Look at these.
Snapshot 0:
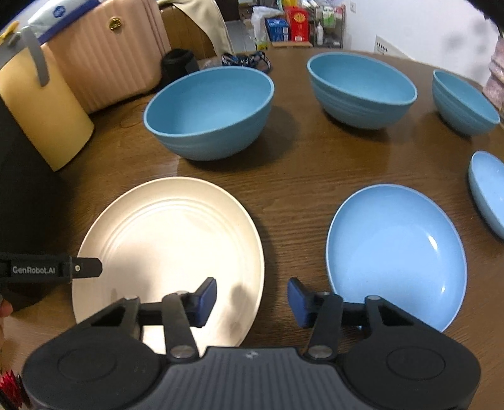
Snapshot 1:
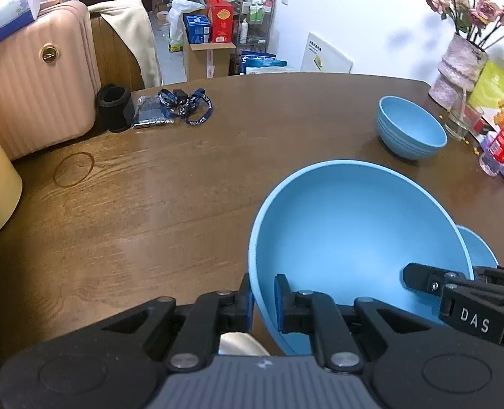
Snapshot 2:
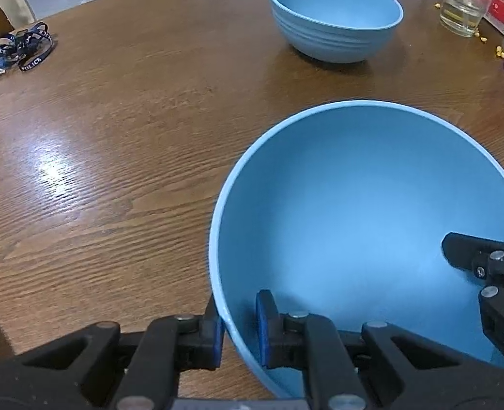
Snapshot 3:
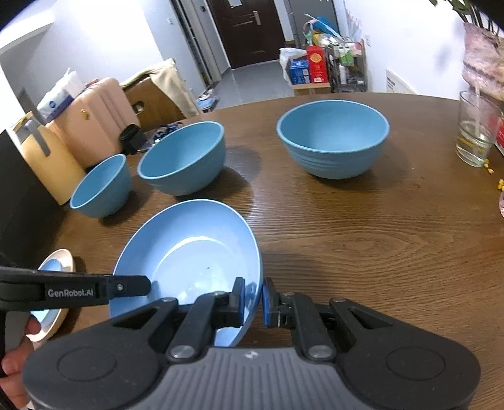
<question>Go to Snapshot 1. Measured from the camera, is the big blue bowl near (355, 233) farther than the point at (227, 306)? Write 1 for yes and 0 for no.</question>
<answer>1</answer>
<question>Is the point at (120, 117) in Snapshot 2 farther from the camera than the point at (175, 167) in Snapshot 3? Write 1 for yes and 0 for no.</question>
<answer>0</answer>
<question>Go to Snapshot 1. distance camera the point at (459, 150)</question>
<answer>Roughly 542mm</answer>
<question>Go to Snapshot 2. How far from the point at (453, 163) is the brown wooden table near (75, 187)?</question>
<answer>Roughly 296mm</answer>
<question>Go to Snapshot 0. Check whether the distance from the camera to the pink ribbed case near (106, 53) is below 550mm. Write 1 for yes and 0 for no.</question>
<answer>1</answer>
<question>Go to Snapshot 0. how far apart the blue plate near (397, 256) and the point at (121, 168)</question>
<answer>Roughly 364mm</answer>
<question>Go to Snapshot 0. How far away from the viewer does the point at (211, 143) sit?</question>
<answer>Roughly 212mm</answer>
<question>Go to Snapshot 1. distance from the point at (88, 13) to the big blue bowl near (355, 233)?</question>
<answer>Roughly 541mm</answer>
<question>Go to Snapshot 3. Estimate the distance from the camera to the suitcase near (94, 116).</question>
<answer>Roughly 478mm</answer>
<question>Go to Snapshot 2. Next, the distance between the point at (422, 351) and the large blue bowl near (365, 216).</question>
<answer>Roughly 133mm</answer>
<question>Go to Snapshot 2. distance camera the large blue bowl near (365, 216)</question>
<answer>Roughly 208mm</answer>
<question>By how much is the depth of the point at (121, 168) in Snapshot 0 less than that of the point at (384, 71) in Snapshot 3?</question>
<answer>768mm</answer>
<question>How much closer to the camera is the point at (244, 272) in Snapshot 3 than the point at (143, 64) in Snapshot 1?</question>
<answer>433mm</answer>
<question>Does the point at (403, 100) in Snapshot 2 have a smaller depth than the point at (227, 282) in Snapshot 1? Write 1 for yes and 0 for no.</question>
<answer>0</answer>
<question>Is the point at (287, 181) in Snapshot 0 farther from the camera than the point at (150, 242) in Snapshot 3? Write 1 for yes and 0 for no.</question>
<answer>1</answer>
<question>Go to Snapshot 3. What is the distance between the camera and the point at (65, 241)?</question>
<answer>Roughly 425mm</answer>
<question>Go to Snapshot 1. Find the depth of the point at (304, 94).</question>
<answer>Roughly 571mm</answer>
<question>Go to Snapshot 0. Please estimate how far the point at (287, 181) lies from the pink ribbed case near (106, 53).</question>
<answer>Roughly 417mm</answer>
